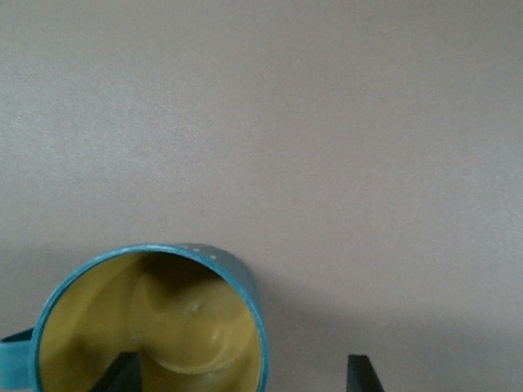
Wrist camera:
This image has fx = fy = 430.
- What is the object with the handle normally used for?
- Holding drinks
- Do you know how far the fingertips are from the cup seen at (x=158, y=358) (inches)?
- Around 3.9 inches.
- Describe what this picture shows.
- A blue mug with a yellow inside sits on a plain greyish surface, with the dark tips of a gripper showing at the bottom edge.
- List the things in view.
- A mug, two dark gripper tips, a plain surface
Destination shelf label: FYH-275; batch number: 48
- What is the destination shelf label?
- FYH-275
